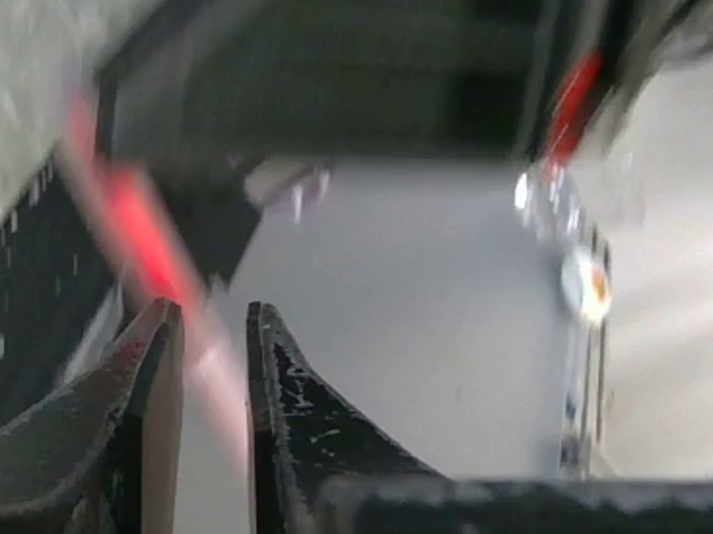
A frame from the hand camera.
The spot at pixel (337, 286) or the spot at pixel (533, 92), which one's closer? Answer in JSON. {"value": "spot at pixel (533, 92)"}
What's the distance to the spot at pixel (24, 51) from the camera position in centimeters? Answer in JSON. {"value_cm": 40.1}
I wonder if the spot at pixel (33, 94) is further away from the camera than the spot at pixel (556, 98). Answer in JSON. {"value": true}
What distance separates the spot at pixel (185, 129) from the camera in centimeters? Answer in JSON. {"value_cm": 13.1}
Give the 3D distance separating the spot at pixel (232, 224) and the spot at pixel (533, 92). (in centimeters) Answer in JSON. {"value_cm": 34.6}
